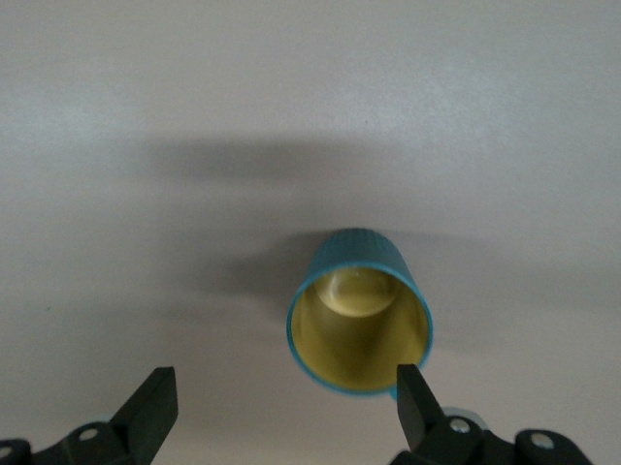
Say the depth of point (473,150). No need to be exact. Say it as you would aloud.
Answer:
ten inches
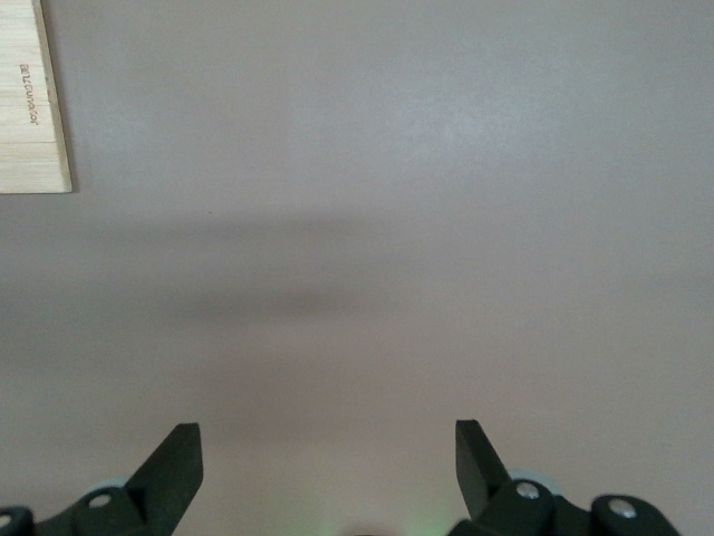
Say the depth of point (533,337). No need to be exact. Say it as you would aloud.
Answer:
twenty-three inches
